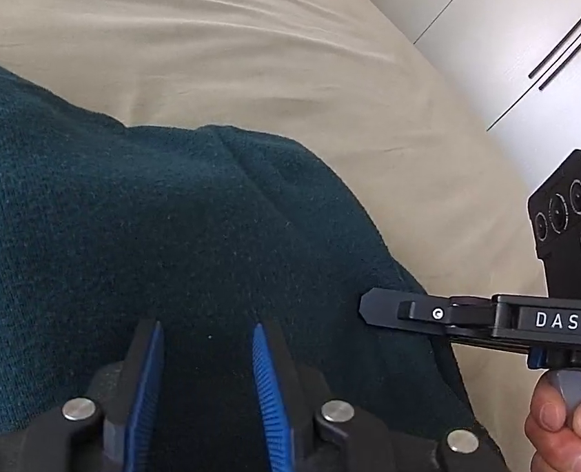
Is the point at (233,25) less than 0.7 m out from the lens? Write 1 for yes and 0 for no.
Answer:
1
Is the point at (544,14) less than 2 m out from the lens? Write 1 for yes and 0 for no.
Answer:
1
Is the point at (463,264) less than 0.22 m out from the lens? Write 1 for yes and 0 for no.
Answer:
0
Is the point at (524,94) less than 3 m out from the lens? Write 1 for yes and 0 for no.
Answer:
1
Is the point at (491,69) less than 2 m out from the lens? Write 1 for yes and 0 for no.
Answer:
1
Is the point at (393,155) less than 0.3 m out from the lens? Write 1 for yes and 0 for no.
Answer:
0
